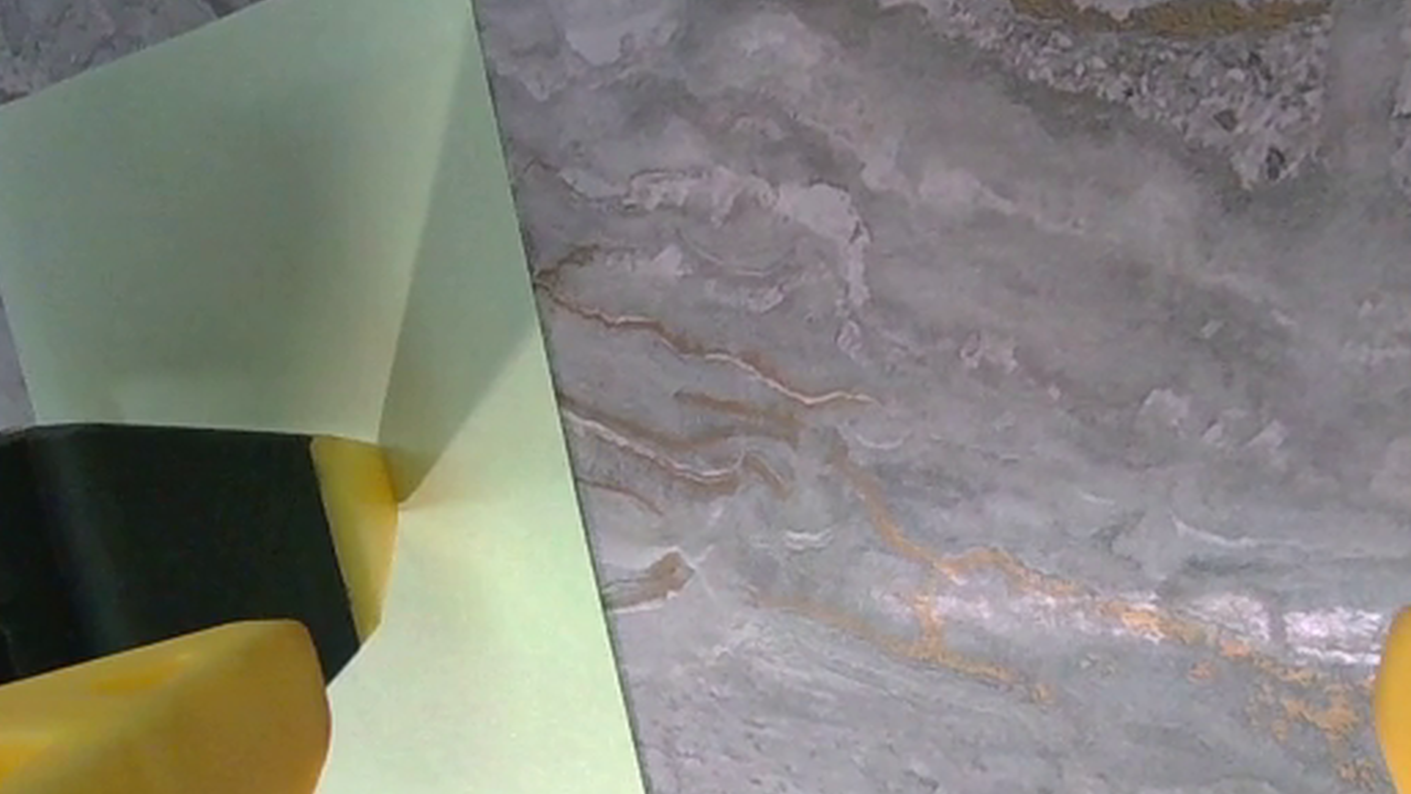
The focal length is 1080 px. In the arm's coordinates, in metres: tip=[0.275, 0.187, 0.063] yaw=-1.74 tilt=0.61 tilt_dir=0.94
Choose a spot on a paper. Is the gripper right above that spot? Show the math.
Paper: pixel (248, 221)
Spot straight below the gripper: (1058, 482)
Error right in the image ≈ -0.167 m
Error up in the image ≈ 0.024 m
Image right, in the arm's axes = (cos(yaw), sin(yaw)) = (cos(-1.74), sin(-1.74)) = (-0.168, -0.986)
Image up, in the arm's axes = (-sin(yaw), cos(yaw)) = (0.986, -0.168)
Move = error right × image right + error up × image up = -0.167 × (-0.168, -0.986) + 0.024 × (0.986, -0.168) = (0.052, 0.161) m
New position = tip + move = (0.275, 0.187) + (0.052, 0.161) = (0.327, 0.348) m
Distance to move = √(0.052² + 0.161²) = 0.169 m
Lined up (within 0.02 m)? 0.169 ≥ 0.02, so no
